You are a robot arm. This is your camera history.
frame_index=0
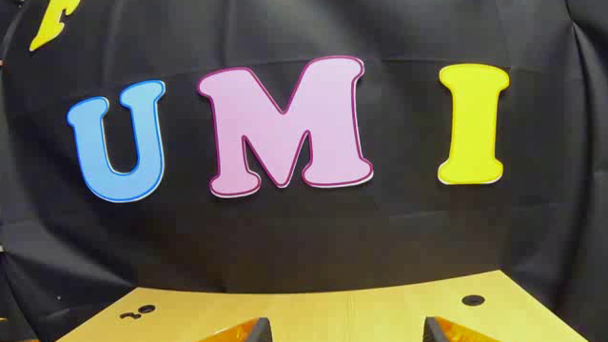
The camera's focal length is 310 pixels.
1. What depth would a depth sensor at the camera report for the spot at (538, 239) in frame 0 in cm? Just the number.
60.6
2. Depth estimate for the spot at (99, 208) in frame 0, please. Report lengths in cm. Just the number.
72.7
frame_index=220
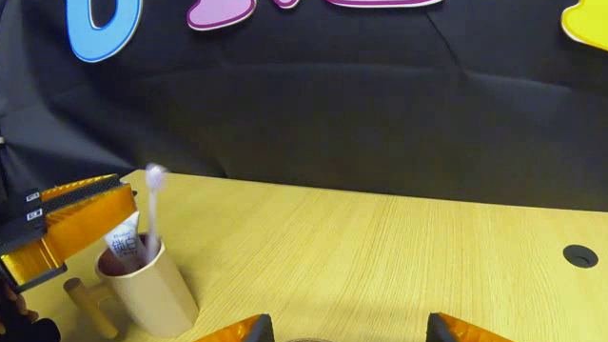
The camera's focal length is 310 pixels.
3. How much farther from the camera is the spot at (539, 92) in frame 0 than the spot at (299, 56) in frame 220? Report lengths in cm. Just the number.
14.5
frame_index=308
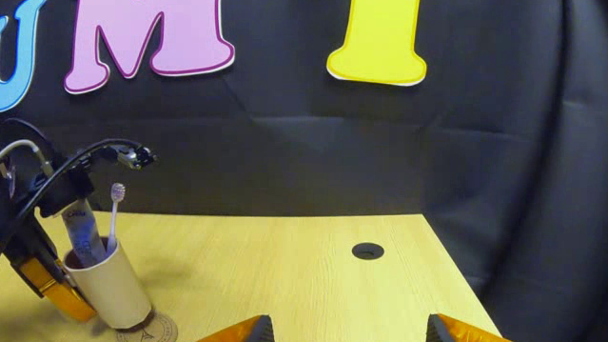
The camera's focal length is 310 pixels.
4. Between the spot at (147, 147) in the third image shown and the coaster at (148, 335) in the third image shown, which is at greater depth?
spot at (147, 147) in the third image shown
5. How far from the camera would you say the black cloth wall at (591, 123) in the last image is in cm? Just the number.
32.7
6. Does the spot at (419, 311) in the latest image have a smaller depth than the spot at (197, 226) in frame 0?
Yes.
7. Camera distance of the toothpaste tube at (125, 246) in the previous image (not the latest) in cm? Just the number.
25.2
